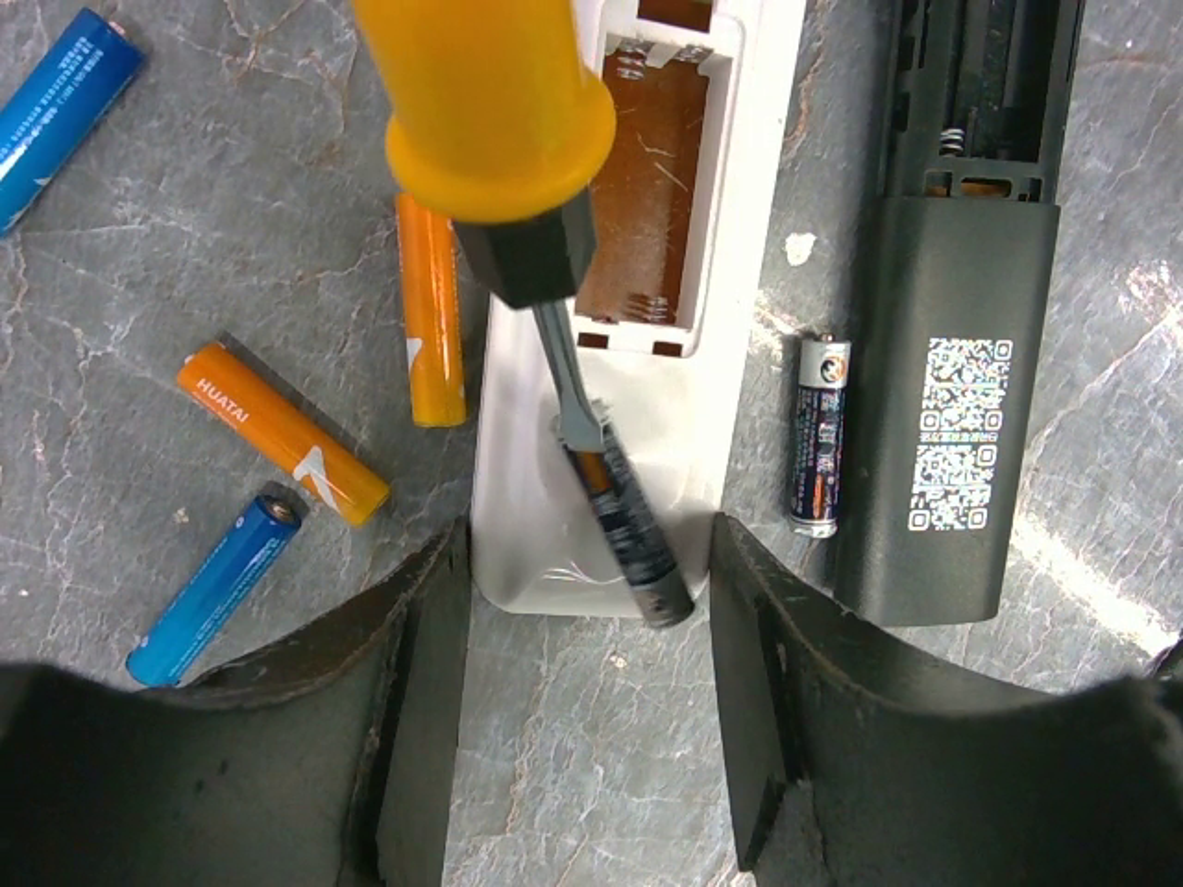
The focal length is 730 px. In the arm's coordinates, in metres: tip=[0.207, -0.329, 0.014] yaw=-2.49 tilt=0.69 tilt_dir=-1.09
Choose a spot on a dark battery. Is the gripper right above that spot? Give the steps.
Dark battery: at (633, 536)
Going straight down, the gripper lands at: (591, 539)
Gap right in the image ≈ 0.006 m
Gap up in the image ≈ 0.004 m
Image right, in the arm's axes = (cos(yaw), sin(yaw)) = (cos(-2.49), sin(-2.49)) = (-0.795, -0.606)
Image up, in the arm's axes = (-sin(yaw), cos(yaw)) = (0.606, -0.795)
Move = gap right × image right + gap up × image up = 0.006 × (-0.795, -0.606) + 0.004 × (0.606, -0.795) = (-0.002, -0.007) m
New position = tip + move = (0.207, -0.329) + (-0.002, -0.007) = (0.205, -0.336) m
Distance to move = √((-0.002)² + (-0.007)²) = 0.007 m
Lined up (within 0.02 m)? 0.007 < 0.02, so yes
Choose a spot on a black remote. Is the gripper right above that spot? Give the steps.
Black remote: at (962, 370)
Going straight down, the gripper lands at: (591, 539)
Gap right in the image ≈ 0.075 m
Gap up in the image ≈ 0.034 m
Image right, in the arm's axes = (cos(yaw), sin(yaw)) = (cos(-2.49), sin(-2.49)) = (-0.795, -0.606)
Image up, in the arm's axes = (-sin(yaw), cos(yaw)) = (0.606, -0.795)
Move = gap right × image right + gap up × image up = 0.075 × (-0.795, -0.606) + 0.034 × (0.606, -0.795) = (-0.039, -0.072) m
New position = tip + move = (0.207, -0.329) + (-0.039, -0.072) = (0.168, -0.401) m
Distance to move = √((-0.039)² + (-0.072)²) = 0.082 m
Lined up (within 0.02 m)? 0.082 ≥ 0.02, so no
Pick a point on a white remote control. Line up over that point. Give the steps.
White remote control: at (638, 278)
Going straight down, the gripper lands at: (591, 539)
Gap right in the image ≈ 0.009 m
Gap up in the image ≈ 0.051 m
Image right, in the arm's axes = (cos(yaw), sin(yaw)) = (cos(-2.49), sin(-2.49)) = (-0.795, -0.606)
Image up, in the arm's axes = (-sin(yaw), cos(yaw)) = (0.606, -0.795)
Move = gap right × image right + gap up × image up = 0.009 × (-0.795, -0.606) + 0.051 × (0.606, -0.795) = (0.024, -0.046) m
New position = tip + move = (0.207, -0.329) + (0.024, -0.046) = (0.231, -0.375) m
Distance to move = √(0.024² + (-0.046)²) = 0.052 m
Lined up already (within 0.02 m)? 0.052 ≥ 0.02, so no
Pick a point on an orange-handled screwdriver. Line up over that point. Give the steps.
Orange-handled screwdriver: at (490, 111)
Going straight down, the gripper lands at: (591, 539)
Gap right in the image ≈ -0.018 m
Gap up in the image ≈ 0.061 m
Image right, in the arm's axes = (cos(yaw), sin(yaw)) = (cos(-2.49), sin(-2.49)) = (-0.795, -0.606)
Image up, in the arm's axes = (-sin(yaw), cos(yaw)) = (0.606, -0.795)
Move = gap right × image right + gap up × image up = -0.018 × (-0.795, -0.606) + 0.061 × (0.606, -0.795) = (0.051, -0.038) m
New position = tip + move = (0.207, -0.329) + (0.051, -0.038) = (0.258, -0.367) m
Distance to move = √(0.051² + (-0.038)²) = 0.064 m
Lined up already (within 0.02 m)? 0.064 ≥ 0.02, so no
